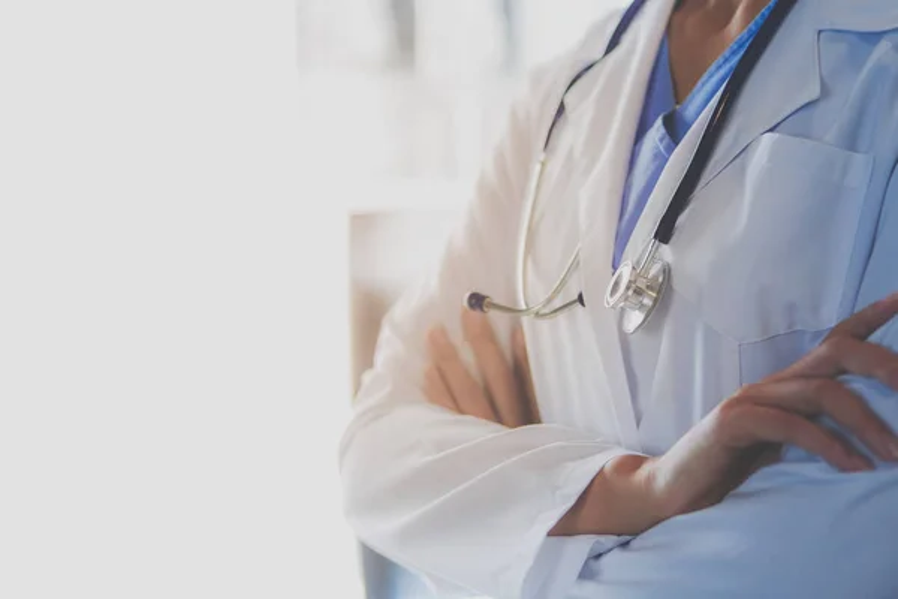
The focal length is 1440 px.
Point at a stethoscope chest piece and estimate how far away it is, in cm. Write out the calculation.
Pixel: (636, 292)
Opposite edges: (621, 327), (657, 259)
Apparent size = sqrt((657 - 621)**2 + (327 - 259)**2) = 77 px
Real size ~ 4.7 cm
Distance from the camera = focal length * real size / apparent size = 1440 * 4.7 / 77 = 87.9 cm
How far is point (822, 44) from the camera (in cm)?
87.2
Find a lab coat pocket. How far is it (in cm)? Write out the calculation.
Pixel: (773, 238)
Opposite edges: (713, 325), (835, 147)
Apparent size = sqrt((835 - 713)**2 + (325 - 147)**2) = 216 px
Real size ~ 12.7 cm
Distance from the camera = focal length * real size / apparent size = 1440 * 12.7 / 216 = 84.7 cm
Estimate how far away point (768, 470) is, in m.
0.814
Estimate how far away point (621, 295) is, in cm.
88.3
